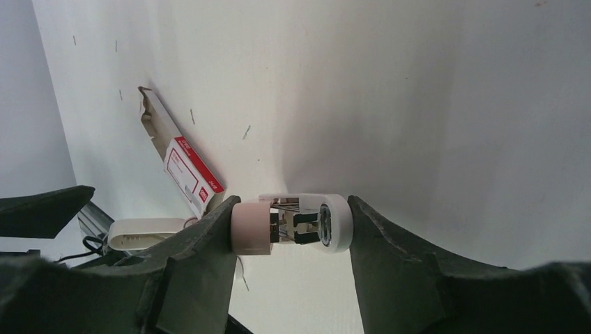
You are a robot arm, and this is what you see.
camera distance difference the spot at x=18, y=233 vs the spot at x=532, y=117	158 mm.
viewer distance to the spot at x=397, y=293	75 mm.
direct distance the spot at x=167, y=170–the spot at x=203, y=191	56 mm.
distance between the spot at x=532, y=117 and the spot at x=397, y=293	74 mm.
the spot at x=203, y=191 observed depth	232 mm.
